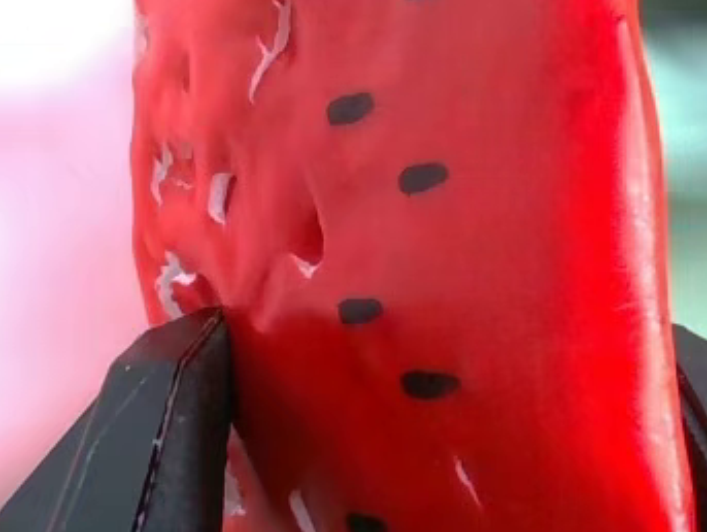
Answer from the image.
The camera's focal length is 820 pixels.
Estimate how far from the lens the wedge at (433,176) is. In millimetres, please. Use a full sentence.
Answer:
From where the picture was taken, the wedge at (433,176) is about 67 mm away.
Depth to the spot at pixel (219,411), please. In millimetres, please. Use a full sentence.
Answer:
The camera is separated from the spot at pixel (219,411) by 89 mm.
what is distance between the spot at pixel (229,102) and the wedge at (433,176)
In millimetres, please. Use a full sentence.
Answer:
The vector from the spot at pixel (229,102) to the wedge at (433,176) has a length of 36 mm.
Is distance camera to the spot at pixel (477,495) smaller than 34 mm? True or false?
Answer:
False.
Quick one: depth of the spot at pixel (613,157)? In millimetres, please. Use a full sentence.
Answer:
In this image, the depth of the spot at pixel (613,157) is roughly 58 mm.
